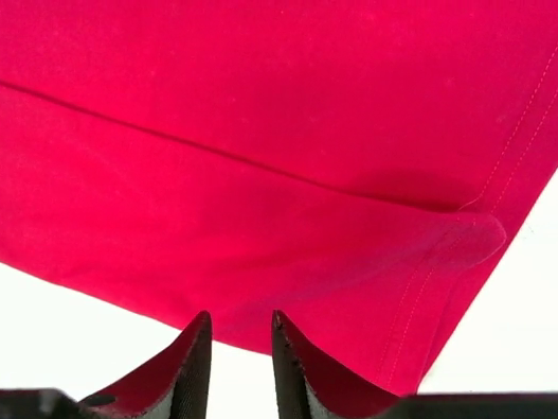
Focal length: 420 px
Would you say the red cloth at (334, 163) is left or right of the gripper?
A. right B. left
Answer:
A
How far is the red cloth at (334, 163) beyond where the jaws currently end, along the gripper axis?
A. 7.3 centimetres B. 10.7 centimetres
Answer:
A
